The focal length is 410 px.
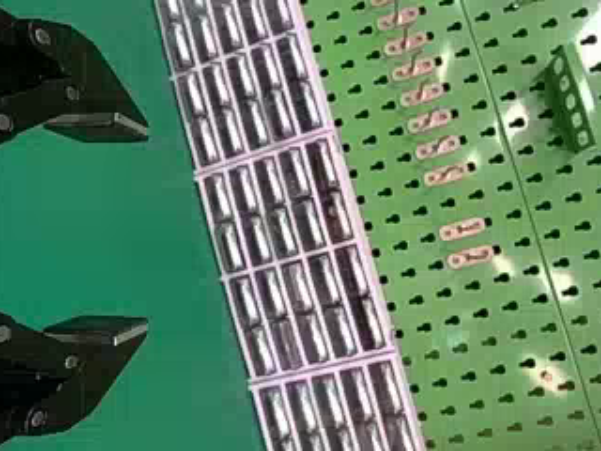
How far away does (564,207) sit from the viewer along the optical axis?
65.6cm

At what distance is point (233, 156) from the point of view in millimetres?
629

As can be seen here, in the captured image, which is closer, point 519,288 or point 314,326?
point 314,326

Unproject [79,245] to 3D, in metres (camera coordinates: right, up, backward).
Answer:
(-0.200, -0.018, -0.376)

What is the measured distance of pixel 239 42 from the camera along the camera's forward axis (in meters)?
0.634

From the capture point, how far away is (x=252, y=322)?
61.5cm

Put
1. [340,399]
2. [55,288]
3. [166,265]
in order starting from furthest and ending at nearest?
[340,399]
[166,265]
[55,288]

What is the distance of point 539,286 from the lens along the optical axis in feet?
2.168

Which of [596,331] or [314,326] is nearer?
[314,326]

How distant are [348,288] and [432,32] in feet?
1.594

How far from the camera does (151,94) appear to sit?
585 millimetres

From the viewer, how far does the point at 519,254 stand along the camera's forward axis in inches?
26.38

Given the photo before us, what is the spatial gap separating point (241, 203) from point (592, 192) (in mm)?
577

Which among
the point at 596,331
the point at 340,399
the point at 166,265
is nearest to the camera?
the point at 166,265

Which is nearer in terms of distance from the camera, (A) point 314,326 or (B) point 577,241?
(A) point 314,326

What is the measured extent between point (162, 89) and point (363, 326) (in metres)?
0.463

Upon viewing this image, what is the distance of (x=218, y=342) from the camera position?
0.564 metres

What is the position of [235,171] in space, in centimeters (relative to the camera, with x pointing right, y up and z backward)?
(-9.8, 8.2, -62.7)

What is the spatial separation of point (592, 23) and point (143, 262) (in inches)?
31.17

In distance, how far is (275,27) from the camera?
0.622 m

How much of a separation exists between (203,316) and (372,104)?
1.544 feet

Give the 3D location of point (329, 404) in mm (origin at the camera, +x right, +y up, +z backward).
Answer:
(42, -260, -582)

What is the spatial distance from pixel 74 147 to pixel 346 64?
0.514m
